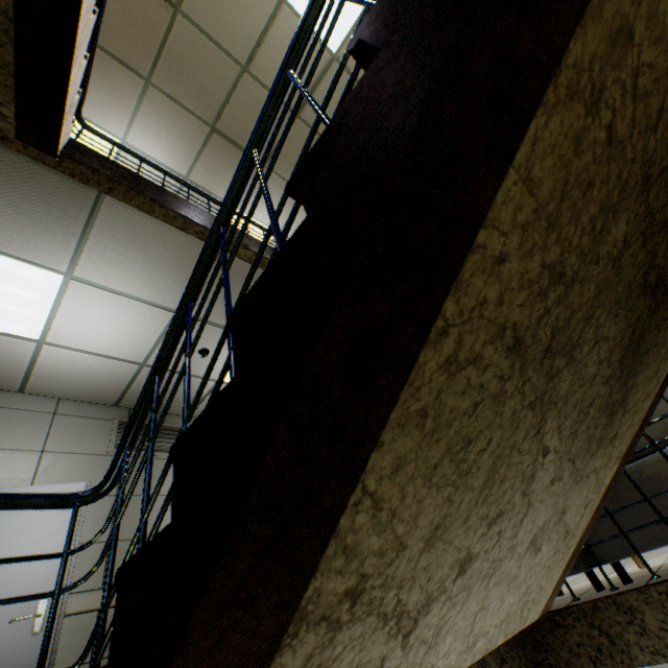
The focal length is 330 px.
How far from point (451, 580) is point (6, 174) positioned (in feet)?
12.0

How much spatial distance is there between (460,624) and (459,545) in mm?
533

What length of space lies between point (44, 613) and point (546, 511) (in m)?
3.83

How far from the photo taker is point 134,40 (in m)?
4.55

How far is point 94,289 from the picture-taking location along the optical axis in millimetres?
3266

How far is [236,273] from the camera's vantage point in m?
3.56

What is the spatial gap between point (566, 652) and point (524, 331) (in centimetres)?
250

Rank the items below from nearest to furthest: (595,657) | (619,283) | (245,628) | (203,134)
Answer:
(245,628)
(619,283)
(595,657)
(203,134)

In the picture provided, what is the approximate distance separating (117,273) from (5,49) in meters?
1.81

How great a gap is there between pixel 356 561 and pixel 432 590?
48 centimetres

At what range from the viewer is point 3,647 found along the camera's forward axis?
8.31ft

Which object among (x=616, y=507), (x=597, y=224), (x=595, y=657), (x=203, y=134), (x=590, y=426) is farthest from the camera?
(x=203, y=134)

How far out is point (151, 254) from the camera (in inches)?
124

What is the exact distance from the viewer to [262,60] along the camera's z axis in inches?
199

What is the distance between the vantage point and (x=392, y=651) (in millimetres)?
1006

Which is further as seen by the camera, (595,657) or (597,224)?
(595,657)

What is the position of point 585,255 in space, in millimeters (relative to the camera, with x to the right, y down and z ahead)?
(684, -215, 910)

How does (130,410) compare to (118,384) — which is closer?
(118,384)

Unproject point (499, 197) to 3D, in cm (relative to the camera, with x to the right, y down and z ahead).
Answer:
(31, -26, 63)

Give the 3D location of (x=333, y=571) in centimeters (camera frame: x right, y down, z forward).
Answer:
(0, 50, 70)

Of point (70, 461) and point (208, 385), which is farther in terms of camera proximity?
point (208, 385)

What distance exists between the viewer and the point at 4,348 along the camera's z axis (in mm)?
3484

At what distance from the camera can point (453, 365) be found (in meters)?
0.72
